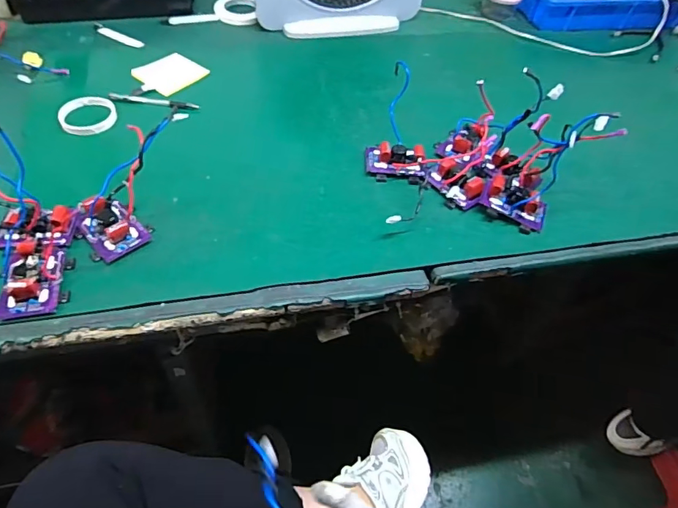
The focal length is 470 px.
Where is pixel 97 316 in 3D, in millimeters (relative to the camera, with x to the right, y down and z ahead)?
(-285, 74, 541)

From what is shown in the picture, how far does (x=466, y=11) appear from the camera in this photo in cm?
119.0

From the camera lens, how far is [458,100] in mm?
1021

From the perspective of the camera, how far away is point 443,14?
1152 mm

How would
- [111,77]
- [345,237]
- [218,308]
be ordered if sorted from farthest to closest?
[111,77] > [345,237] > [218,308]

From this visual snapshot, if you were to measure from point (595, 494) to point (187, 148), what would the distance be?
4.068 ft

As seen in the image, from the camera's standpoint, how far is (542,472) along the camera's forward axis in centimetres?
118.7

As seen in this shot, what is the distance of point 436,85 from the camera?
1016 millimetres

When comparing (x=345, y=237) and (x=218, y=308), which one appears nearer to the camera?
(x=218, y=308)

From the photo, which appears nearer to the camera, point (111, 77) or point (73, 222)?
point (73, 222)

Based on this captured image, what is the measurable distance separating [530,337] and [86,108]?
3.824 ft

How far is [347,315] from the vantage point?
2.310 feet

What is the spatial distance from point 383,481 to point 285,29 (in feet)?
2.995

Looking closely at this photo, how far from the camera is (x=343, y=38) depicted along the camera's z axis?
1.047 meters

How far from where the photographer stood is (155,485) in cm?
49.4

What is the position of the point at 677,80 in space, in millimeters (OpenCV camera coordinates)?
(860, -442, 1212)

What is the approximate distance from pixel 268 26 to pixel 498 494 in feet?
4.004

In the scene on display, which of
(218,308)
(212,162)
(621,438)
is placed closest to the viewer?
(218,308)

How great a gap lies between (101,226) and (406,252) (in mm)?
412

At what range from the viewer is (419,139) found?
3.387 feet

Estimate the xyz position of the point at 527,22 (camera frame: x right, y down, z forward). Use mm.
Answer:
(464, -573, 1167)

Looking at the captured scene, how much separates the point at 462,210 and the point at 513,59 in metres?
0.656

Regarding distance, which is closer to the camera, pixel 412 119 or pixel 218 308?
pixel 218 308
